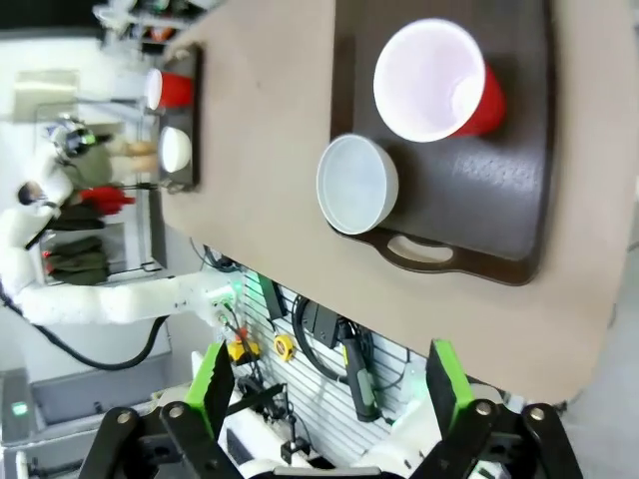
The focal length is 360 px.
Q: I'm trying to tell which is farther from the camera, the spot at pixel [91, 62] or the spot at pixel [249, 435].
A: The spot at pixel [91, 62]
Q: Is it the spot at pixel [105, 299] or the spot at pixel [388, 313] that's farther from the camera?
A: The spot at pixel [105, 299]
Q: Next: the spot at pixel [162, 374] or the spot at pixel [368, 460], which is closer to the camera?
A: The spot at pixel [368, 460]
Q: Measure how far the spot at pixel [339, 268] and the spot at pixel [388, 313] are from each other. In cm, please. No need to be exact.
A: Around 10 cm
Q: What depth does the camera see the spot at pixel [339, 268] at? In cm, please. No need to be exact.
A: Around 52 cm
